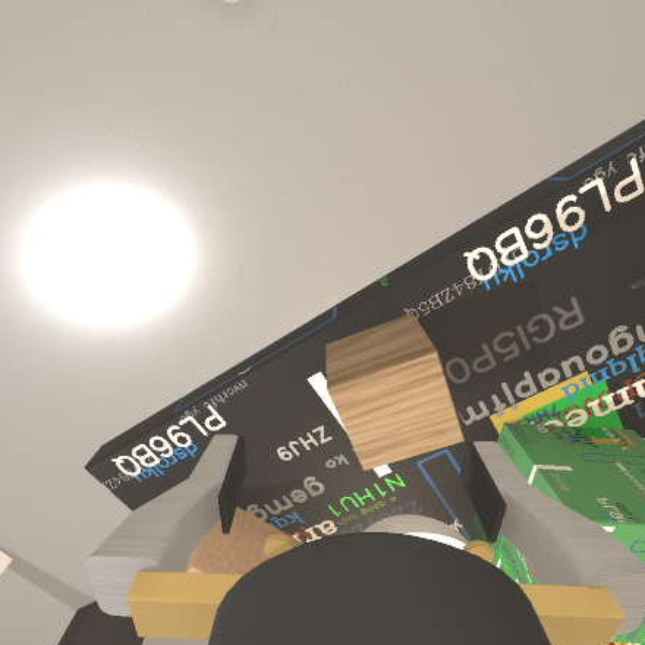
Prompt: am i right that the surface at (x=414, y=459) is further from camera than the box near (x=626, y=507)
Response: Yes

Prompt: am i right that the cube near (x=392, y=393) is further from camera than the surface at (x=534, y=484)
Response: No

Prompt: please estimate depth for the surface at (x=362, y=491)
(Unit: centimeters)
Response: Approx. 28.4 cm

